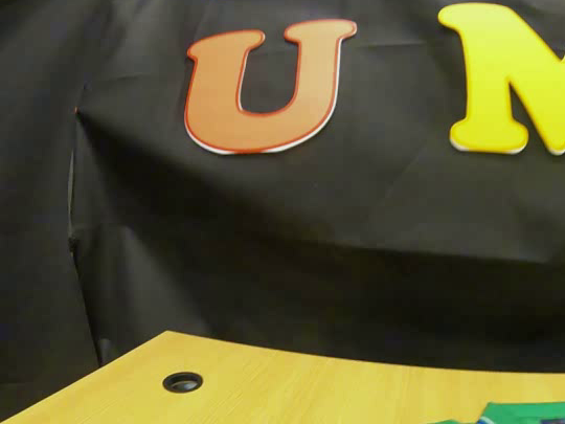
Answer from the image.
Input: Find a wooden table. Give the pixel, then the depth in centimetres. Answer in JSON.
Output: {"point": [251, 411], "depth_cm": 30.7}
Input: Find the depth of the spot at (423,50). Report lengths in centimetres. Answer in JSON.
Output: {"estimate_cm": 38.8}
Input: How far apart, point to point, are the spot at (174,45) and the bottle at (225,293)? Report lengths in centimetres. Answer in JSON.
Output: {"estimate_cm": null}
